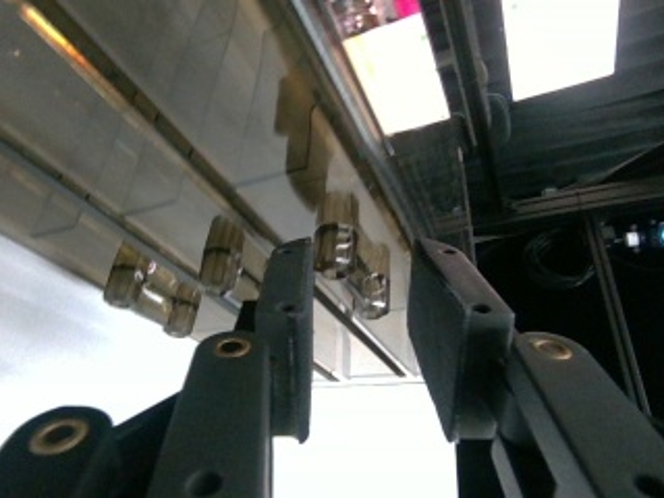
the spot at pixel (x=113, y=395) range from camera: 0.149m
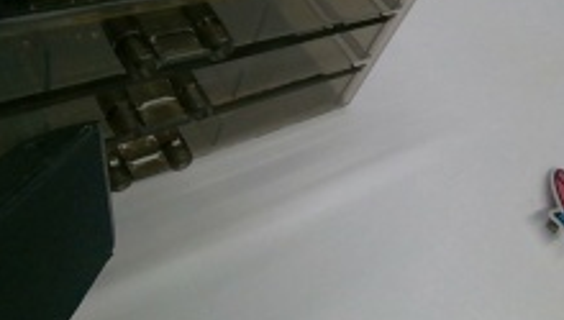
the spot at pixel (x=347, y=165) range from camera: 0.281m
